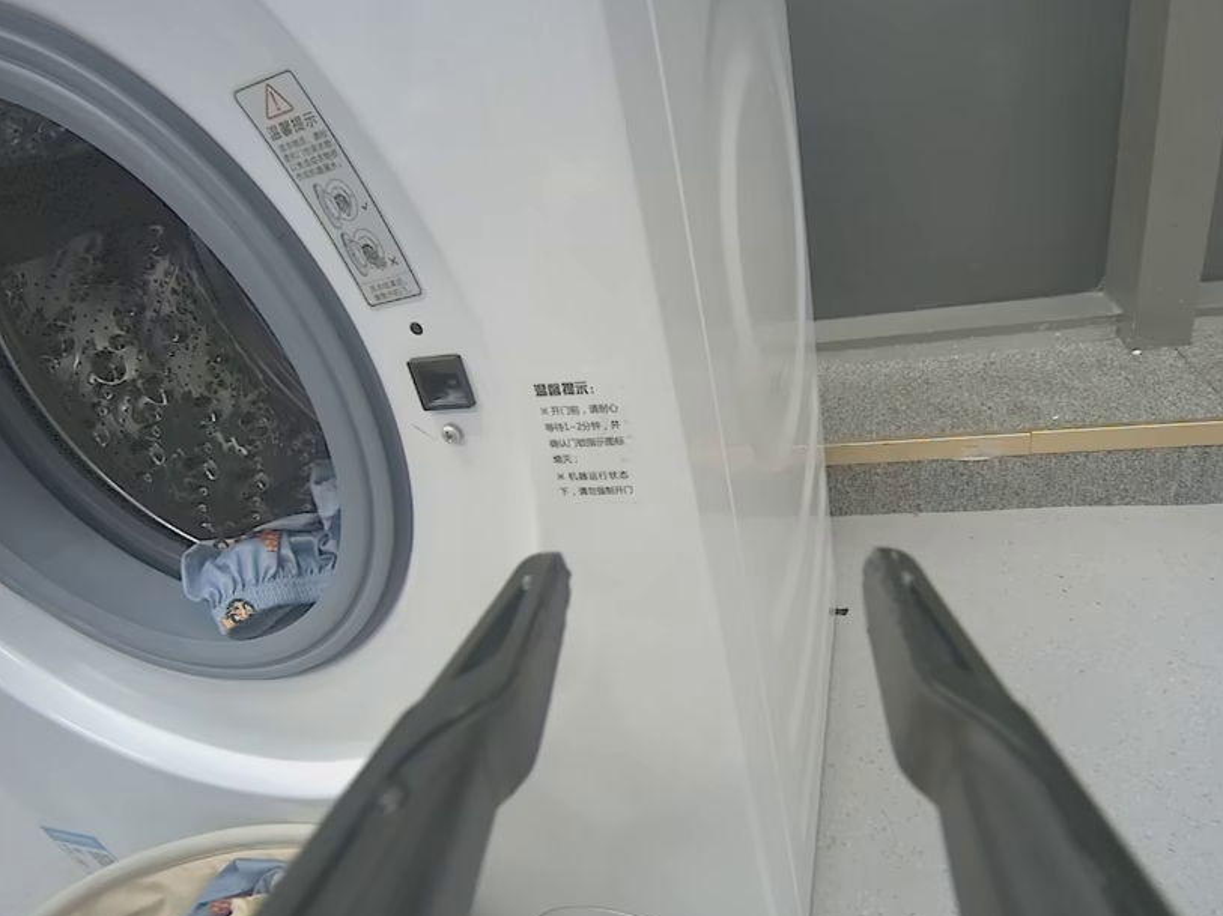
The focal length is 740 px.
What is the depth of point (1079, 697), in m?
0.704
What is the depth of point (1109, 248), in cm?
111.9
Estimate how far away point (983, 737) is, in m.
0.073
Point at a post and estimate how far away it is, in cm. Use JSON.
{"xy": [1165, 139], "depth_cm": 95.0}
